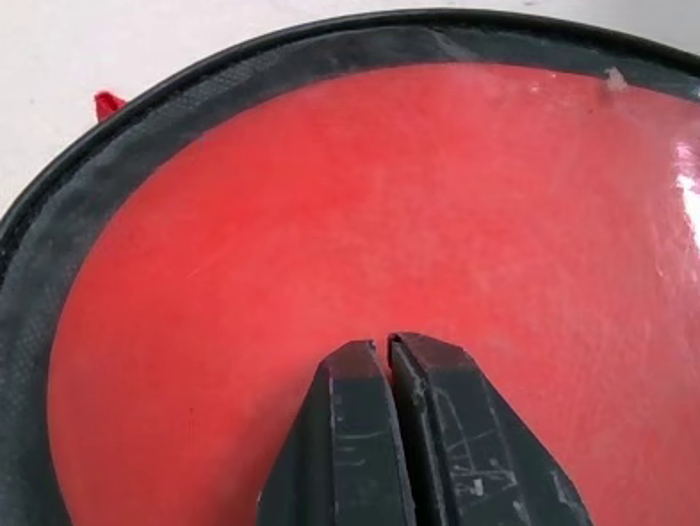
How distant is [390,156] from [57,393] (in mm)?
78

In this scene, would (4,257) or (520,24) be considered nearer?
(4,257)

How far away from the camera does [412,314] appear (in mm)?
120

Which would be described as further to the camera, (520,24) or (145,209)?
(520,24)

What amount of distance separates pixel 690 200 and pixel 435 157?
0.175 ft

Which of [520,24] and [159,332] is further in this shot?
[520,24]

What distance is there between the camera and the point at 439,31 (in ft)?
0.542

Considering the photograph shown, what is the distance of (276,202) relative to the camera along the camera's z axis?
0.135 m

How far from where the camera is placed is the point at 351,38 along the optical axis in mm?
160

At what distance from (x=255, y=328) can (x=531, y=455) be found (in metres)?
0.057

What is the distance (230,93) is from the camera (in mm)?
149

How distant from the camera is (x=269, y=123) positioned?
14.7cm

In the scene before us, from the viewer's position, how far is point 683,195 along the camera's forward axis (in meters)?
0.148

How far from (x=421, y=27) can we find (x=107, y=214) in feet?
0.278

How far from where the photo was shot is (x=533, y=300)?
4.97 inches

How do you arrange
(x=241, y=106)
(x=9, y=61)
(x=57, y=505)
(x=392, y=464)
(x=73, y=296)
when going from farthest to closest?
(x=9, y=61), (x=241, y=106), (x=73, y=296), (x=57, y=505), (x=392, y=464)

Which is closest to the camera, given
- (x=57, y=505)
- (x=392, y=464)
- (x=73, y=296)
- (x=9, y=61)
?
(x=392, y=464)

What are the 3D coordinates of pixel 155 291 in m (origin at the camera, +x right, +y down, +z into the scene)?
(-0.033, 0.005, 0.119)

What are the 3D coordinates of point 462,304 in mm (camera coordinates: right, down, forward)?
(19, 7, 124)

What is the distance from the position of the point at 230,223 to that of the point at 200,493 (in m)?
0.052

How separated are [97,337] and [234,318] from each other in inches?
0.88

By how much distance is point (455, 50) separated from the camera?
0.163 metres

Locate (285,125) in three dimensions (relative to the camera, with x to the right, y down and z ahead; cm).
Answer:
(-1.3, -2.9, 14.7)
